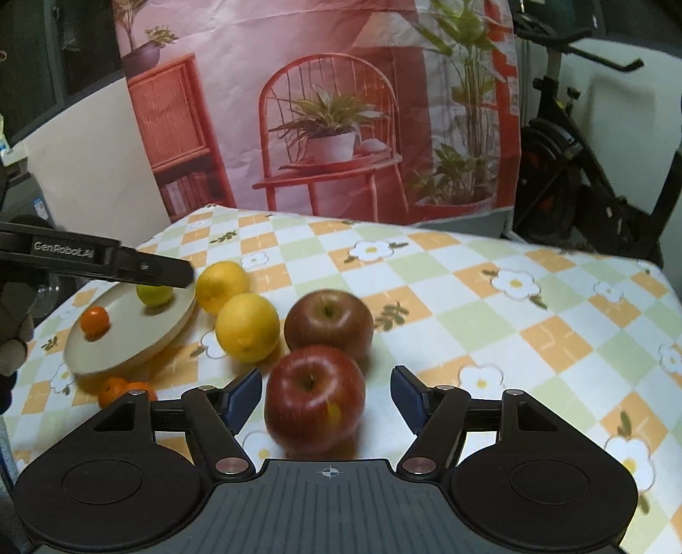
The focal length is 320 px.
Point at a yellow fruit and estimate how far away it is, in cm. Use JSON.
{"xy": [221, 281], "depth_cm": 30.1}
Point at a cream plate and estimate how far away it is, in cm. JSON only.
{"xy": [140, 331], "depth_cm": 32.4}
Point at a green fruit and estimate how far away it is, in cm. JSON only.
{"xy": [152, 297], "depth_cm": 34.2}
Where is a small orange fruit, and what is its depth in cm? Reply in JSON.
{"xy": [96, 324], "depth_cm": 32.2}
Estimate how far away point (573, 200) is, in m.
0.850
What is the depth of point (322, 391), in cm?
16.8
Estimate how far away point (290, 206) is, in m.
0.940
